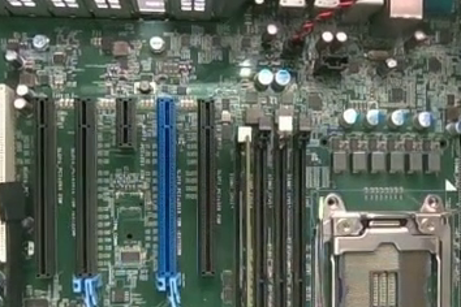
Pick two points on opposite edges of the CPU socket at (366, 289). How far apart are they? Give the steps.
Physical size ≈ 7.7 cm
Opposite edges: (314, 290), (451, 288)
Size in the image = √((451 − 314)² + (290 − 288)²) = 137 px
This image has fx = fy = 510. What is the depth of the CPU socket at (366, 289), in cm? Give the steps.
Distance = focal length × physical size ÷ size in the image = 510 × 7.7 ÷ 137 = 28.7 cm
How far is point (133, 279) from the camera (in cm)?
26.5
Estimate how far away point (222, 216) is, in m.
0.269
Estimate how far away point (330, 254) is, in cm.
27.2
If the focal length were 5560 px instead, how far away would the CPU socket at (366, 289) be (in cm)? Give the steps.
Distance = focal length × physical size ÷ size in the image = 5560 × 7.7 ÷ 137 = 312.5 cm
